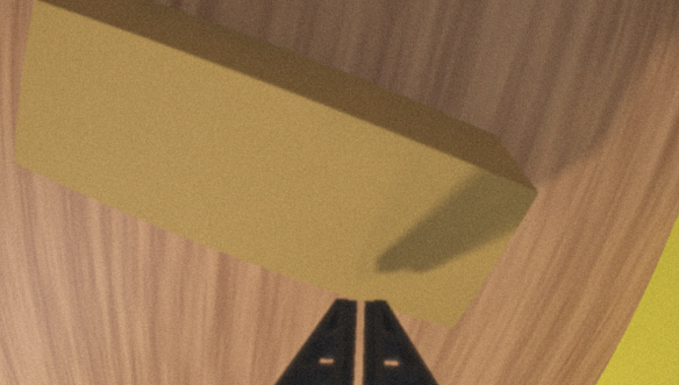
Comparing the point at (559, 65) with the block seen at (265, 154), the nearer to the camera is the block seen at (265, 154).
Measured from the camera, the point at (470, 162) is 10 cm away.
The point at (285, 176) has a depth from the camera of 10 cm.
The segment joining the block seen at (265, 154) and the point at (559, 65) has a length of 9 cm.
